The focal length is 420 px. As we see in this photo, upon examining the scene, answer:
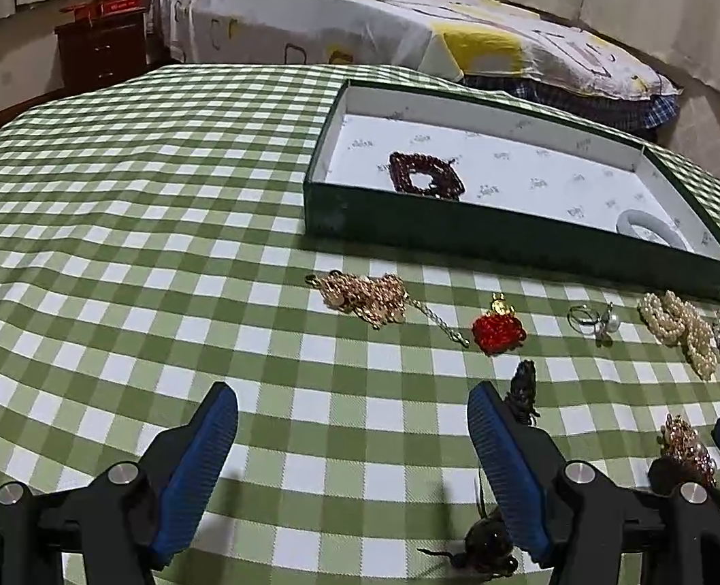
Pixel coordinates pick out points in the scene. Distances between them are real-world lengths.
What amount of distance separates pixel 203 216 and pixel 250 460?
6.09 inches

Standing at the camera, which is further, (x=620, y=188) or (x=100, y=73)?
(x=100, y=73)

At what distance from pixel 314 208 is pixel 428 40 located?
48.9 cm

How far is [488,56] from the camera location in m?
0.603

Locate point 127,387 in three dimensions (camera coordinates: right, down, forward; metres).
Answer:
(-0.094, 0.039, 0.149)

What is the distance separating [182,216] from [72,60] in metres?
1.973

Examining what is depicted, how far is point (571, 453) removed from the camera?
0.482 feet

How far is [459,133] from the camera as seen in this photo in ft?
1.184

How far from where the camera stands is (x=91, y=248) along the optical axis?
0.672 ft

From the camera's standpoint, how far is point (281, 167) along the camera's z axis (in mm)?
285

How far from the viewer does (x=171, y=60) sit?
6.279 ft

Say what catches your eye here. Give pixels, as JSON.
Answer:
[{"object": "white bangle", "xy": [644, 227]}, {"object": "dark red beaded bracelet", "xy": [426, 177]}]

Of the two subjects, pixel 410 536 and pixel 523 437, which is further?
pixel 410 536

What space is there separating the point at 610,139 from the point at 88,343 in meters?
0.466

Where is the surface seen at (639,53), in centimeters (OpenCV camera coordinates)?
(115.2, -96.9, 122.5)

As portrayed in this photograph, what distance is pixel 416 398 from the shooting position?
163mm

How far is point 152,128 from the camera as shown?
329mm
